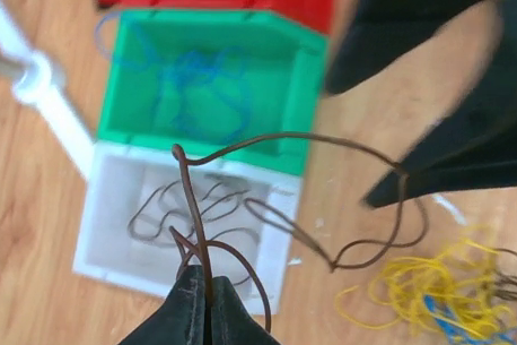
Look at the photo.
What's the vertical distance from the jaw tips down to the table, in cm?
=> about 30.8 cm
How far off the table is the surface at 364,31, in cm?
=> about 22.8 cm
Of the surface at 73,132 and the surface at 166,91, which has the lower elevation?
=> the surface at 166,91
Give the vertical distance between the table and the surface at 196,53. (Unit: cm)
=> about 2.0 cm
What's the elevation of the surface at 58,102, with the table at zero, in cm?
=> about 2.0 cm
